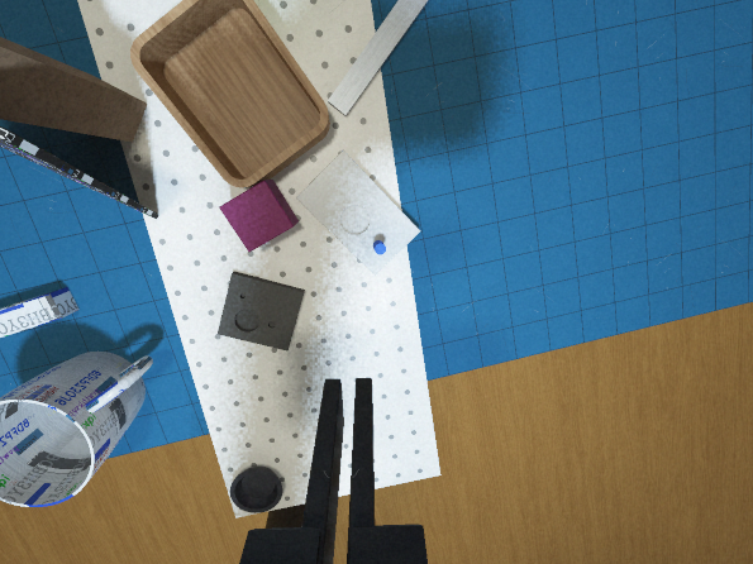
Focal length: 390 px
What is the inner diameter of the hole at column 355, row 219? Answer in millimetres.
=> 27 millimetres.
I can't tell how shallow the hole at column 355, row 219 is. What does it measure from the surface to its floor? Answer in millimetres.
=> 4 millimetres.
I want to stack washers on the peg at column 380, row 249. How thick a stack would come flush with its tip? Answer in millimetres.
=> 19 millimetres.
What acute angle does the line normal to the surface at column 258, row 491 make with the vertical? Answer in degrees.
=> 1 deg.
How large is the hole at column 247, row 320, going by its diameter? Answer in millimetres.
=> 23 millimetres.
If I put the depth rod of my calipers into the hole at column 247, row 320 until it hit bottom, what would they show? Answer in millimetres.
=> 6 millimetres.
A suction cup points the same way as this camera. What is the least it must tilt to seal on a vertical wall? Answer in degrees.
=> 74 deg.
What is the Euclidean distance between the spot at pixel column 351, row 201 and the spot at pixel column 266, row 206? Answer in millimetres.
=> 77 millimetres.
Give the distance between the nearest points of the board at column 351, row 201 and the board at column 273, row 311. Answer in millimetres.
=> 59 millimetres.
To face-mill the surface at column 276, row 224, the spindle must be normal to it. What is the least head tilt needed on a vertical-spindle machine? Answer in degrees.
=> 0 deg.
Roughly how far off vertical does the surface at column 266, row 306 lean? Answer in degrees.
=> 90 deg.
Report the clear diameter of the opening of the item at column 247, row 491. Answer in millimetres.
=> 45 millimetres.
